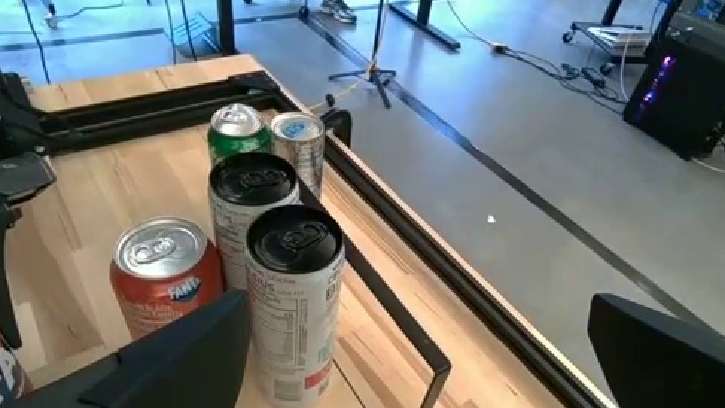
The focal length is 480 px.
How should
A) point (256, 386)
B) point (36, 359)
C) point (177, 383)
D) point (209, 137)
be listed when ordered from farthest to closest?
point (209, 137) > point (36, 359) > point (256, 386) > point (177, 383)

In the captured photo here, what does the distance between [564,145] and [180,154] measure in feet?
7.420

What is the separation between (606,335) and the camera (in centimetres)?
9.6

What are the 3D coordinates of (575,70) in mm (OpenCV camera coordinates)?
(1416, -884, 3173)

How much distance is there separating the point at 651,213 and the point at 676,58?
94.0 cm

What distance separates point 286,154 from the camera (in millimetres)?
479

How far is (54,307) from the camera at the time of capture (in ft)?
1.481

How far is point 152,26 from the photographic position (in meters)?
2.846

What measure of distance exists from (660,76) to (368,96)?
5.235ft

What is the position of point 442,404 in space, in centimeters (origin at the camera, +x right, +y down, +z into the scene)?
(7.2, 17.9, 41.9)

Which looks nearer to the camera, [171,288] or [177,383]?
[177,383]

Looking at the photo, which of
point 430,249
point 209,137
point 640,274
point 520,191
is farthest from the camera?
point 520,191

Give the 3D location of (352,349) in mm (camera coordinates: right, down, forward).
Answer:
(-9, 138, 454)

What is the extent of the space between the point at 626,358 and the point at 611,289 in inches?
74.79

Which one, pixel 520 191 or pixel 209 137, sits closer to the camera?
pixel 209 137

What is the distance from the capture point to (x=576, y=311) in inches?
64.82

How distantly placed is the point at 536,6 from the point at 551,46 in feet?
2.742

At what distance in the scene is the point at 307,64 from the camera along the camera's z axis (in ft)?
9.215

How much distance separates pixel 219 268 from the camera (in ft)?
1.079

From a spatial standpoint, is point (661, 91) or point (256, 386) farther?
point (661, 91)

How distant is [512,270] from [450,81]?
1.488 m

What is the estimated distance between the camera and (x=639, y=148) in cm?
256.3

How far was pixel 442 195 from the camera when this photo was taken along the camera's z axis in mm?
2055
